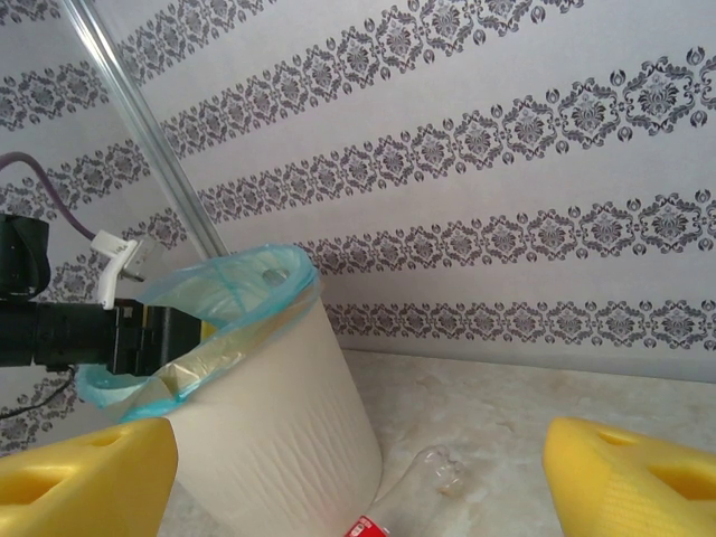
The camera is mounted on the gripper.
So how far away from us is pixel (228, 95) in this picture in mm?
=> about 674 millimetres
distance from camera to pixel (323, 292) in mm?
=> about 814 millimetres
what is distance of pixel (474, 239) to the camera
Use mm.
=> about 595 millimetres
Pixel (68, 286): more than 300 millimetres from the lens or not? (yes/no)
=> yes
